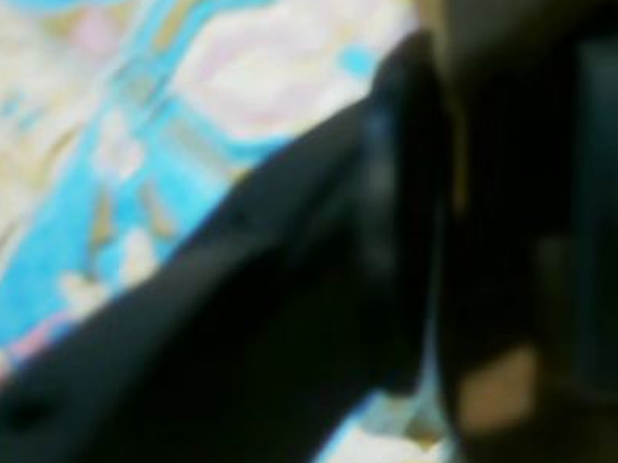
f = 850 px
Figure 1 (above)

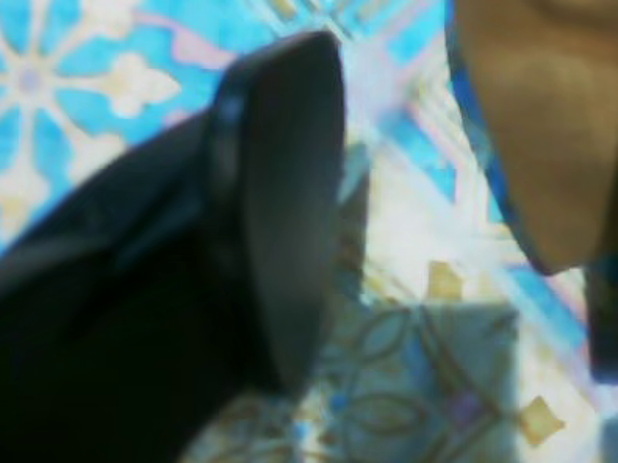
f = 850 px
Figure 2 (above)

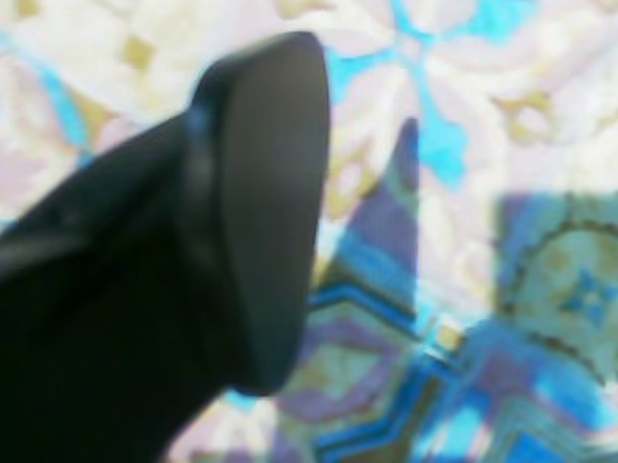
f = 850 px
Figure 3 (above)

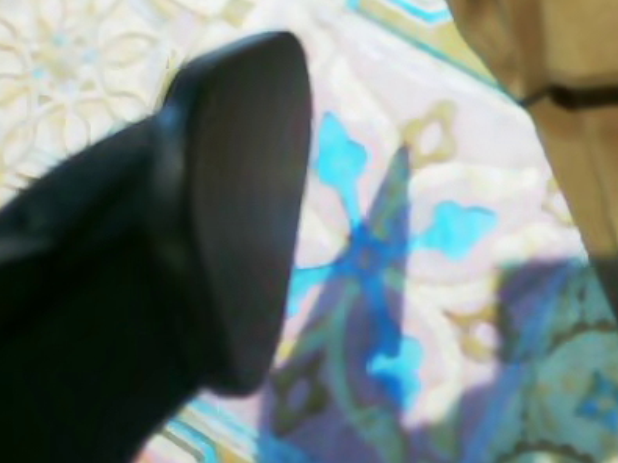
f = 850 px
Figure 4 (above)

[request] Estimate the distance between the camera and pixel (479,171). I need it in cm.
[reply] 19 centimeters.
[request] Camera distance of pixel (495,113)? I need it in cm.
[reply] 19 centimeters.
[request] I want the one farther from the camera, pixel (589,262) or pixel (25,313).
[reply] Pixel (589,262).
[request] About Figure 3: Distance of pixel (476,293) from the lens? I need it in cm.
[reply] 19 centimeters.
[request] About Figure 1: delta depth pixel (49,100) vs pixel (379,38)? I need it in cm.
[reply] 4 centimeters.
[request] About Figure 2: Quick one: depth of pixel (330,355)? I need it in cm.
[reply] 18 centimeters.
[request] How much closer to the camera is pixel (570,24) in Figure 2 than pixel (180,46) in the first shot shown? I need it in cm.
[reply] 4 centimeters.
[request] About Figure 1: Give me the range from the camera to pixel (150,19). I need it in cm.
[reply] 20 centimeters.
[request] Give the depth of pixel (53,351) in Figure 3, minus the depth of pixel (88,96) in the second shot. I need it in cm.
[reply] -12 centimeters.
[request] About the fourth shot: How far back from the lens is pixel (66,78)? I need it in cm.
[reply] 23 centimeters.
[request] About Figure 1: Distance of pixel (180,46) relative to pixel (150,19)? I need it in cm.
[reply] 1 centimeter.
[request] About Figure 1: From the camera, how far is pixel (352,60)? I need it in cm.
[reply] 18 centimeters.
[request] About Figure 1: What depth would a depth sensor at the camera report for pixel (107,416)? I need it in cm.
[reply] 7 centimeters.
